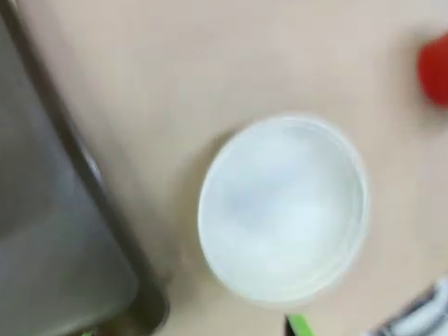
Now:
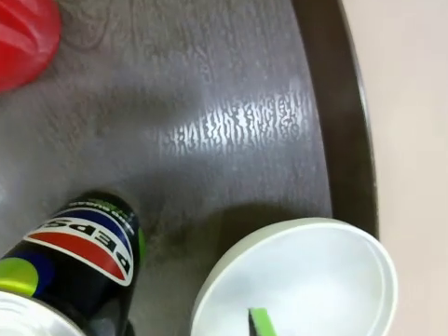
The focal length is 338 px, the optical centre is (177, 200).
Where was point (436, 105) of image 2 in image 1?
[178, 53]
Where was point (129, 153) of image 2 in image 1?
out of view
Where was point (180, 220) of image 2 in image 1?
out of view
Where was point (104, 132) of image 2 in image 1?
out of view
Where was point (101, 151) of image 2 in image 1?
out of view
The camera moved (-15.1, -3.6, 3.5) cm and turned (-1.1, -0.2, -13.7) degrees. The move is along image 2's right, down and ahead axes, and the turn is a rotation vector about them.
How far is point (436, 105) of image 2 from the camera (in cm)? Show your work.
Match in image 1: (178, 53)
Lens distortion: too large to triangulate
Depth by eye ≈ 17.5 cm
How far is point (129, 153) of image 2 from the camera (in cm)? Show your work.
Match in image 1: out of view, so can't triangulate
Depth by eye ≈ 17.6 cm
